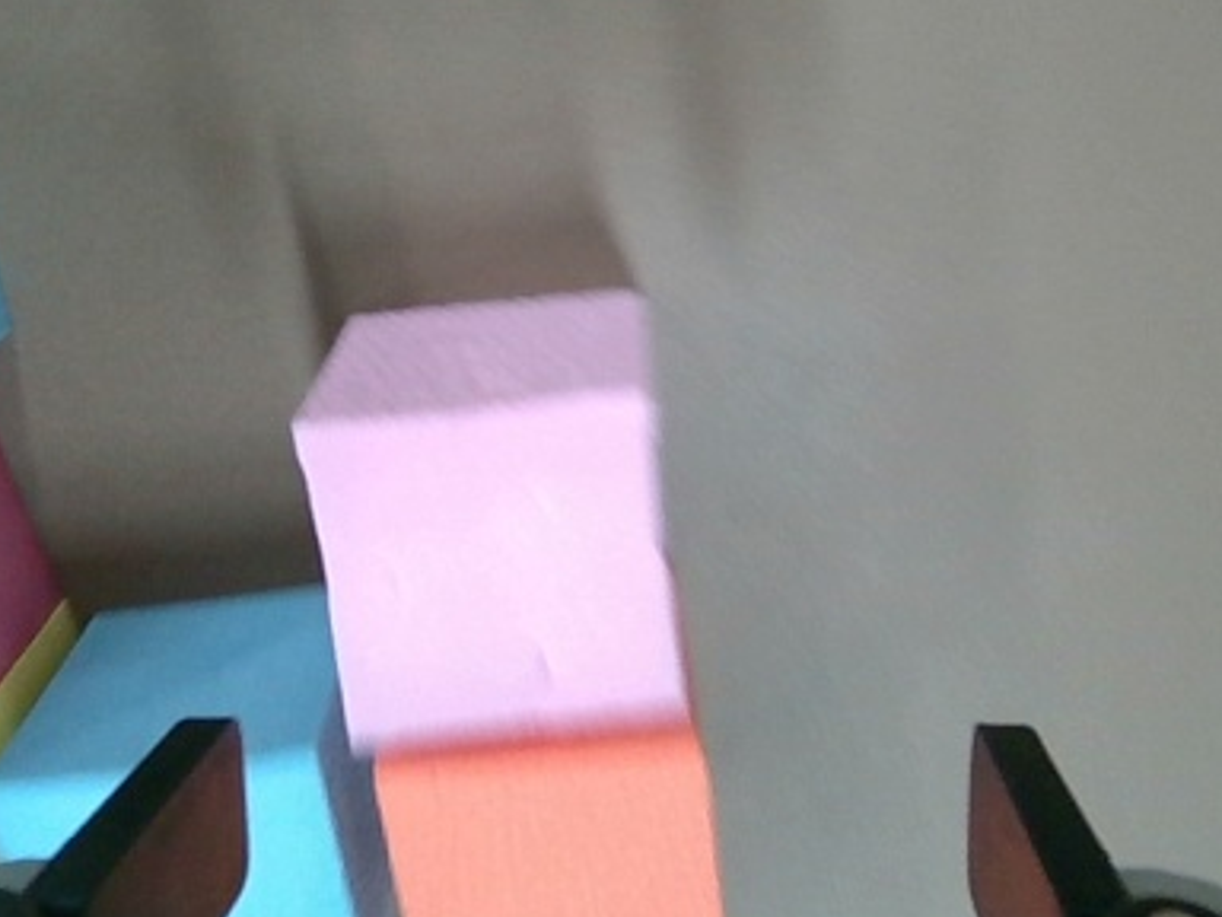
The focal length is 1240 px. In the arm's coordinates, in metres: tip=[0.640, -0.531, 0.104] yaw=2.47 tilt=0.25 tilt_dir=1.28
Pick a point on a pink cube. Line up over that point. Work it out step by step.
Pink cube: at (494, 507)
Going straight down, the gripper lands at: (598, 643)
Offset right in the picture ≈ -0.015 m
Offset up in the picture ≈ 0.025 m
Picture right, in the arm's axes = (cos(yaw), sin(yaw)) = (cos(2.47), sin(2.47)) = (-0.783, 0.622)
Picture up, in the arm's axes = (-sin(yaw), cos(yaw)) = (-0.622, -0.783)
Move = offset right × picture right + offset up × picture up = -0.015 × (-0.783, 0.622) + 0.025 × (-0.622, -0.783) = (-0.004, -0.029) m
Target = tip + move = (0.640, -0.531) + (-0.004, -0.029) = (0.636, -0.560) m
Distance to move = √((-0.004)² + (-0.029)²) = 0.029 m
Lined up before moving (within 0.02 m)? 0.029 ≥ 0.02, so no
